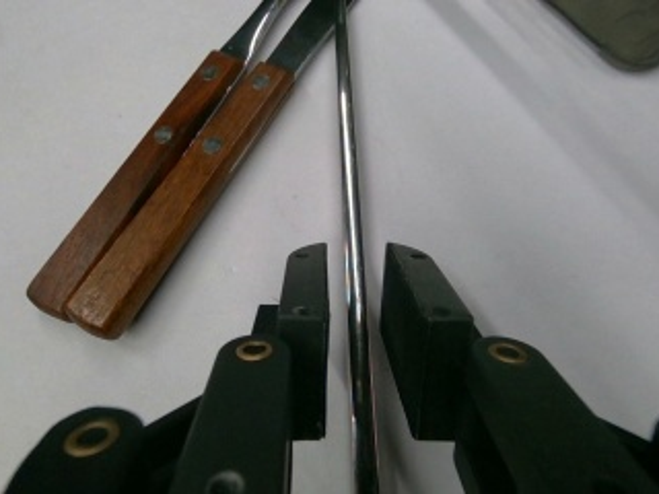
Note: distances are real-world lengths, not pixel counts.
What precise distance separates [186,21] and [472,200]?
0.412 ft

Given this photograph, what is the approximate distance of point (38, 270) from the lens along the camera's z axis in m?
0.132

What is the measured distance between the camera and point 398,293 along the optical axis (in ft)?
0.291

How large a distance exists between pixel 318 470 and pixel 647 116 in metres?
0.137

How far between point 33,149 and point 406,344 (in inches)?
5.70

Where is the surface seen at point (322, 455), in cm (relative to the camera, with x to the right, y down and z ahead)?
(-0.2, 4.7, 10.1)

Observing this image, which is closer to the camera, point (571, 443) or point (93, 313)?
point (571, 443)

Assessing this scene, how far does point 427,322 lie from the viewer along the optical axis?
0.074 metres

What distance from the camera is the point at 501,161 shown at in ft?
0.439

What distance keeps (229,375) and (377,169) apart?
0.290 ft

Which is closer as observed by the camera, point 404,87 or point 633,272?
point 633,272

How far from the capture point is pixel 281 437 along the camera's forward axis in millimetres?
53

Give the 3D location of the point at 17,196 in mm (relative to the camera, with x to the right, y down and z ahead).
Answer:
(-104, -17, 143)

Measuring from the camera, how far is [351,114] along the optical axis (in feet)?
0.467

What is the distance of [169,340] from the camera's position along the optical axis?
0.121 metres

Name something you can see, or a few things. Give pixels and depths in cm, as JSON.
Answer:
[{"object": "rod", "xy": [347, 132], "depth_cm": 14.0}]

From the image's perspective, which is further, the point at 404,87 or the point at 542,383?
the point at 404,87

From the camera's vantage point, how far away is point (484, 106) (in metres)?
0.142
